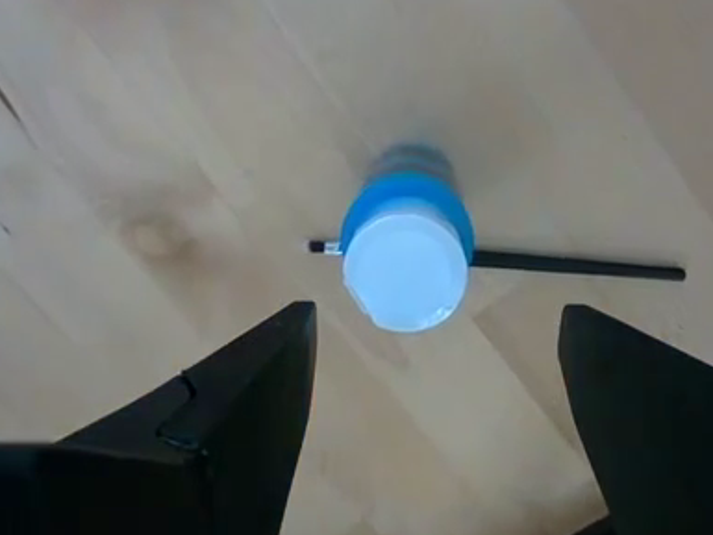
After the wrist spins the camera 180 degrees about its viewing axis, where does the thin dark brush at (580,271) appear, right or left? left
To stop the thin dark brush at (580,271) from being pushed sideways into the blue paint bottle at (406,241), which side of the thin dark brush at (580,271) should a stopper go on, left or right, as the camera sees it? left
